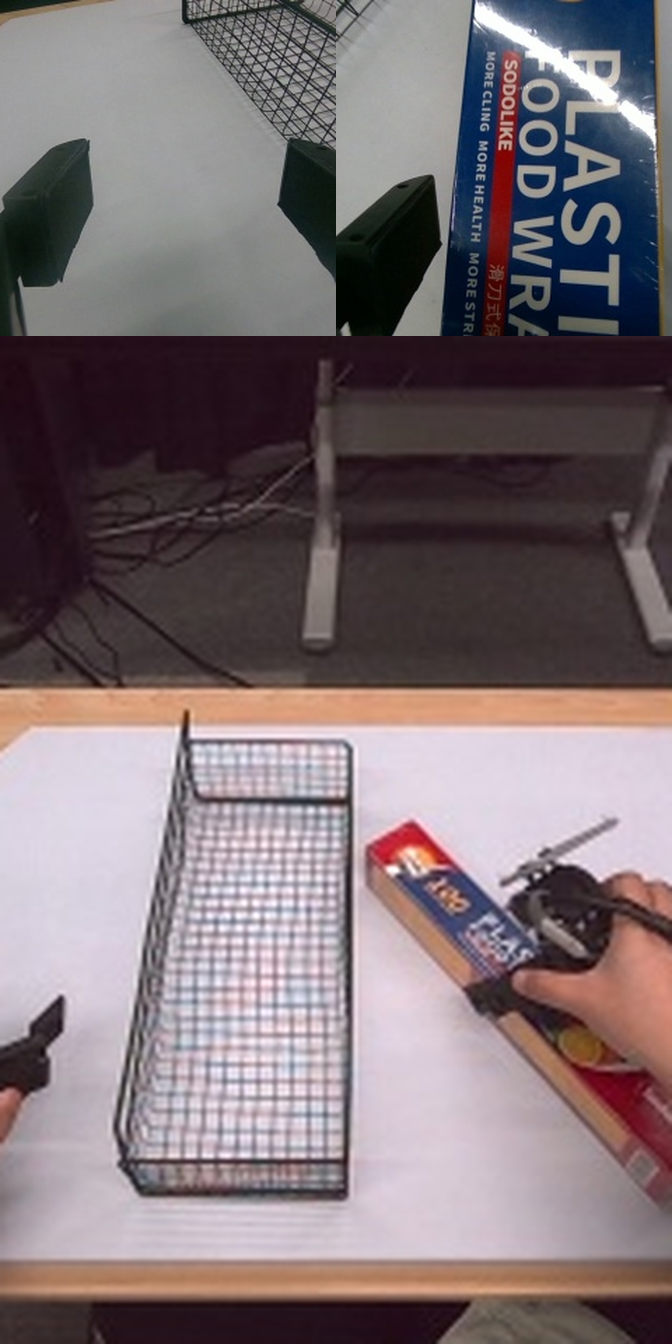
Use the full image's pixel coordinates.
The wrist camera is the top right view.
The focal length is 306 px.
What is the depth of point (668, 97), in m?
0.134
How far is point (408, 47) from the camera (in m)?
0.148
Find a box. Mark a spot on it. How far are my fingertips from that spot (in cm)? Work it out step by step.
Where the fingertips would meet: pixel (558, 185), depth ≈ 11.2 cm
Box: pixel (567, 174), depth ≈ 7.3 cm
Forward = object depth − fingertip depth = 7.3 − 11.2 = -3.9 cm
Right of the fingertips ≈ -0.1 cm
Down from the fingertips ≈ -0.5 cm
Total distance = √(forward² + right² + down²) = √((-3.9)² + (-0.1)² + (-0.5)²) = 3.9 cm
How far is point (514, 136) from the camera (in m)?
0.077
